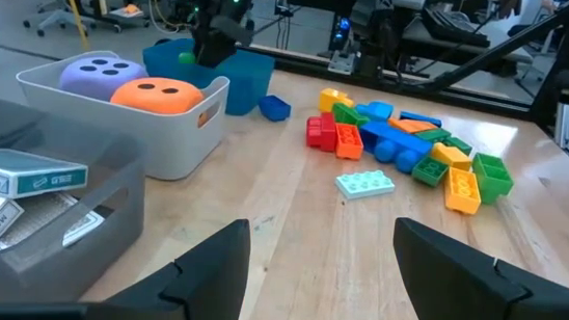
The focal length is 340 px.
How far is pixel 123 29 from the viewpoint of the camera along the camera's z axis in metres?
3.374

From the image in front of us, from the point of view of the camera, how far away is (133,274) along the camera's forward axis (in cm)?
26.5

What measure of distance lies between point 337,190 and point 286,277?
14.4cm

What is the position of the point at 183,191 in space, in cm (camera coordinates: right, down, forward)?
(-10.8, 3.4, 36.1)

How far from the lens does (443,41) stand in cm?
102.4

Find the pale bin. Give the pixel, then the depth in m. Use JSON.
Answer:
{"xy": [179, 136], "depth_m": 0.338}

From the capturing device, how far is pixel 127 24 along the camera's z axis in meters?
3.405

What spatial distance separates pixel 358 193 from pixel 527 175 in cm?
29.0

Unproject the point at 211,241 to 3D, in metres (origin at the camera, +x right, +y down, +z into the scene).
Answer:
(-0.019, 0.021, 0.086)

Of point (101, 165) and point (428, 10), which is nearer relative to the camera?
point (101, 165)

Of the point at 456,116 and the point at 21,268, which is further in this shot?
the point at 456,116

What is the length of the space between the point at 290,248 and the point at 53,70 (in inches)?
12.83

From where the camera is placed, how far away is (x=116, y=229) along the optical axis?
0.862 ft

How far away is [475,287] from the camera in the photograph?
0.211 ft

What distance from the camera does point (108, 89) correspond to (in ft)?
1.219

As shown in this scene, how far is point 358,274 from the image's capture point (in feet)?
0.956

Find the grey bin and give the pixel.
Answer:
[110, 205]

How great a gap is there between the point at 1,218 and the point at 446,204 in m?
0.418

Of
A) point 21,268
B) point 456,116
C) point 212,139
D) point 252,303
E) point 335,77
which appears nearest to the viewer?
point 21,268
